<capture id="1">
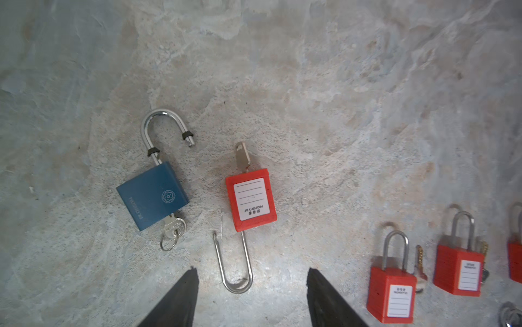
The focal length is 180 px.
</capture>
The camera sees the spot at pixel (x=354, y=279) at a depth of 200 mm.
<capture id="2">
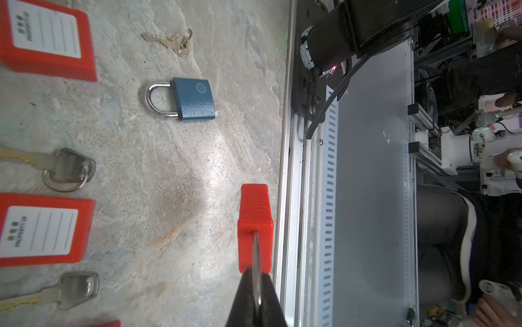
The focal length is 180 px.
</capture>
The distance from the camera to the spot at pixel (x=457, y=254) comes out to 597 mm.
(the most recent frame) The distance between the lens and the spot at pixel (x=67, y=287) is 130 mm.
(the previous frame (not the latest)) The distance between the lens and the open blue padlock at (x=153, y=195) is 150 mm.
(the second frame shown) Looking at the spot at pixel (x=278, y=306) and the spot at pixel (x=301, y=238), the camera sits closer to the spot at pixel (x=278, y=306).
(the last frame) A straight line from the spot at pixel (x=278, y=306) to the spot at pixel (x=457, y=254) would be 874 mm long.
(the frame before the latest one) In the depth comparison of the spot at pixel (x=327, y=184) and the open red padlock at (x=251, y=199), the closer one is the open red padlock at (x=251, y=199).
